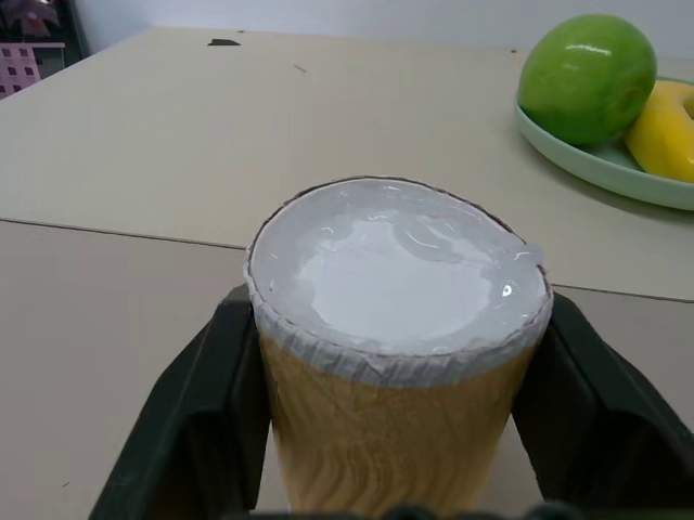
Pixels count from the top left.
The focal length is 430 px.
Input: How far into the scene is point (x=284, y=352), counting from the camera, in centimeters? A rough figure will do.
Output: Its depth is about 7 cm.
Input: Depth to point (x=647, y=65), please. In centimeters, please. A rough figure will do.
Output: About 25 cm.
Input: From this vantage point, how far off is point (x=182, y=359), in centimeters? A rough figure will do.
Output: Roughly 7 cm.
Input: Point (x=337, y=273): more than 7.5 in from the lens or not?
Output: No.
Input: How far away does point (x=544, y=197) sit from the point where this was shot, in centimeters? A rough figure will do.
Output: About 24 cm from the camera.
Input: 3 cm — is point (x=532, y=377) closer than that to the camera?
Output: No.
